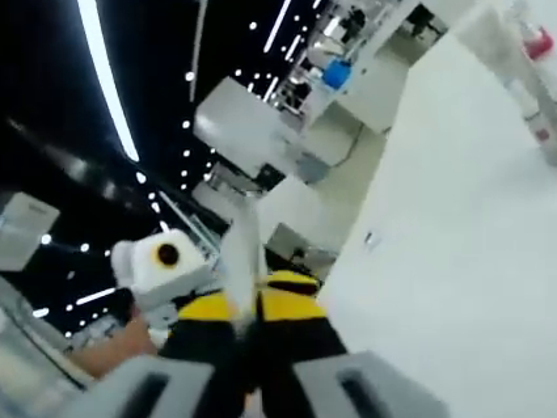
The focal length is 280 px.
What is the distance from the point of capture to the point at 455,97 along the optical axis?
500mm

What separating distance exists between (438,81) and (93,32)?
210.0cm

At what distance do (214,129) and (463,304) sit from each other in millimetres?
4841

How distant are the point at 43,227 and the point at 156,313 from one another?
308.1 cm

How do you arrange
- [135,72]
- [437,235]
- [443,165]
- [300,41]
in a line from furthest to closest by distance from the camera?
[300,41]
[135,72]
[443,165]
[437,235]

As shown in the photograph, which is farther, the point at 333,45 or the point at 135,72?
the point at 333,45

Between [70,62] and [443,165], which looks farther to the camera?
[70,62]

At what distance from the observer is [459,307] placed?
25.5 cm

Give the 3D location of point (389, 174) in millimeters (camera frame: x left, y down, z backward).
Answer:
(-276, -76, -636)

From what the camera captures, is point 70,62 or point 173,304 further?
point 70,62

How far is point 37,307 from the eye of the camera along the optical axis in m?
3.105

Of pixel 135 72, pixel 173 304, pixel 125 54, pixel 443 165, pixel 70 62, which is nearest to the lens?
pixel 173 304

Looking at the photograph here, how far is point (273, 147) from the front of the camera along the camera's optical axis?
4.693 meters

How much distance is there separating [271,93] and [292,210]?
4.004 m

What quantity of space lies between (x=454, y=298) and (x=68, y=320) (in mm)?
6136

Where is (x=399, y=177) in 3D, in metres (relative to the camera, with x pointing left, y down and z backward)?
(-0.280, -0.064, -0.589)

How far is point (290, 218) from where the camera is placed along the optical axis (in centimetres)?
212.4

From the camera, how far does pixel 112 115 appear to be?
2333 mm

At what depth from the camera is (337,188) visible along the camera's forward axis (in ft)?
11.043

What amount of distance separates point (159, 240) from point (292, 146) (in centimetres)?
440.0

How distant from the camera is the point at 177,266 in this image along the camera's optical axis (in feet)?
0.774

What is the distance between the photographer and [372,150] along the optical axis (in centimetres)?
300.7

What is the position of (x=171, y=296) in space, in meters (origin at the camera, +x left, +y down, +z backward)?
(0.095, 0.083, -0.227)
